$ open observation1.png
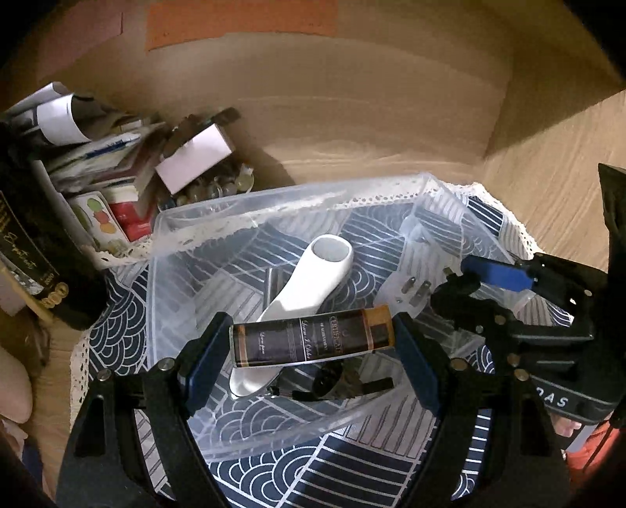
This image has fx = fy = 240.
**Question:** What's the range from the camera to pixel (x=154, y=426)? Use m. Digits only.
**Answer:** 0.041

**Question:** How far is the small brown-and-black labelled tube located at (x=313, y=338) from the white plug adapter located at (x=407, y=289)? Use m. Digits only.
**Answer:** 0.101

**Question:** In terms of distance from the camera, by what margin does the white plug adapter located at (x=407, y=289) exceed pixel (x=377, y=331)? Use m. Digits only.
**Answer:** 0.067

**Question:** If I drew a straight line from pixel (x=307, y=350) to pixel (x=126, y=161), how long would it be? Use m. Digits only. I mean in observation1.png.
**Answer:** 0.190

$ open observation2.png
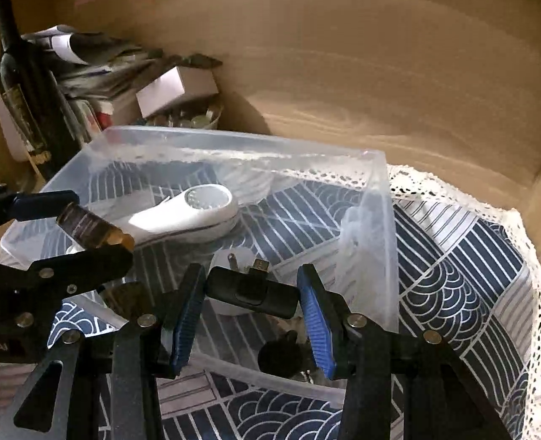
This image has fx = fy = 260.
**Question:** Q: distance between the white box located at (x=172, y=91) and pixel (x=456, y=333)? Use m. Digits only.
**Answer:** 0.346

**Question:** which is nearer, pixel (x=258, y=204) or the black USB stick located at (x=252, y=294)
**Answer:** black USB stick located at (x=252, y=294)

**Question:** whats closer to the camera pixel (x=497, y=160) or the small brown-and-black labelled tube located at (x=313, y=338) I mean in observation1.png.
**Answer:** small brown-and-black labelled tube located at (x=313, y=338)

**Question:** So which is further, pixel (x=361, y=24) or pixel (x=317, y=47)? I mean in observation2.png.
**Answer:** pixel (x=317, y=47)

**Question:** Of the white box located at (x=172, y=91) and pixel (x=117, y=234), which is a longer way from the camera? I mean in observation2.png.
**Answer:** white box located at (x=172, y=91)

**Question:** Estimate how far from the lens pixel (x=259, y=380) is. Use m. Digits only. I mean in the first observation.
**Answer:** 0.121

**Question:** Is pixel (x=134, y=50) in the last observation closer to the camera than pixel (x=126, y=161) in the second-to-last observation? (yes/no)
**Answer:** No

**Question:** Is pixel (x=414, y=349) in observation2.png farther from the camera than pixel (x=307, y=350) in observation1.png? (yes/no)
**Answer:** No

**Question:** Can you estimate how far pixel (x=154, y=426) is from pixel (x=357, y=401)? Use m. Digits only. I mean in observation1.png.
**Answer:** 0.139

